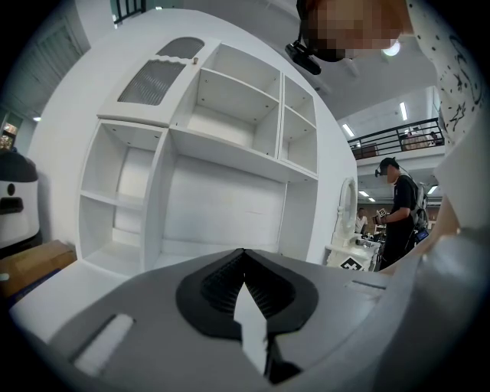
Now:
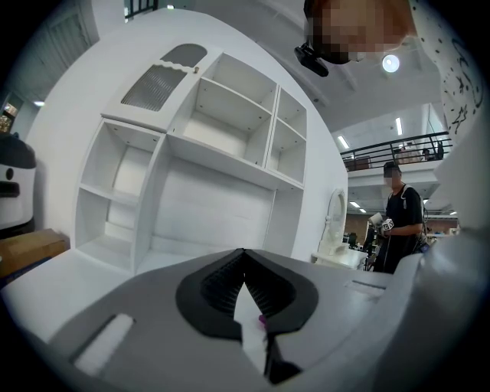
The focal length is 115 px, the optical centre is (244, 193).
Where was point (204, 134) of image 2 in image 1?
[208, 128]
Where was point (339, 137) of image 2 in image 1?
[344, 125]
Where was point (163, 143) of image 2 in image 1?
[166, 139]
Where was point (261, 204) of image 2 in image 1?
[273, 197]
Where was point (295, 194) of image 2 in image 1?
[308, 186]
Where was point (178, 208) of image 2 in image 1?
[187, 208]
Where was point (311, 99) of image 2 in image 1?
[313, 87]
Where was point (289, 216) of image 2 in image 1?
[304, 209]
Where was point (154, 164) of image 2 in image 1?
[157, 162]
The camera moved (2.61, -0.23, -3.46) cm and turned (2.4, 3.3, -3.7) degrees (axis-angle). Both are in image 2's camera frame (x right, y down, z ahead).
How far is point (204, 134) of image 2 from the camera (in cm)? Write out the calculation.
Match in image 1: (208, 128)
Lens distortion: too large to triangulate
Depth ≈ 59.9 cm
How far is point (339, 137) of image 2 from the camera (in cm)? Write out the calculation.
Match in image 1: (344, 125)
Lens distortion: too large to triangulate
Depth ≈ 367.2 cm
